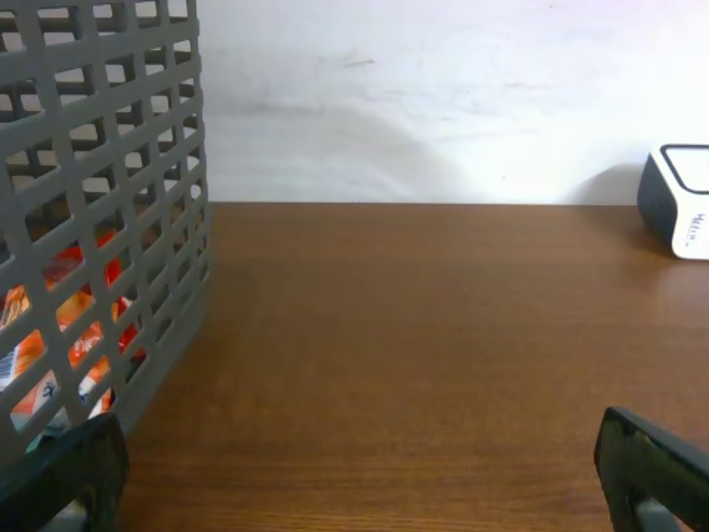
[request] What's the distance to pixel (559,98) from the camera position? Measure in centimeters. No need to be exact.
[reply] About 56 centimeters
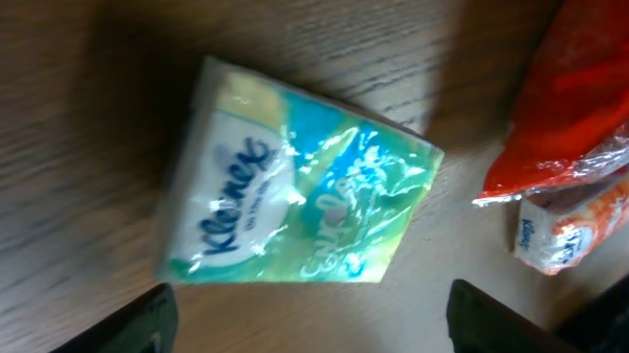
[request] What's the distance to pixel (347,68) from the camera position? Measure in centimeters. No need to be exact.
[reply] About 11 centimeters
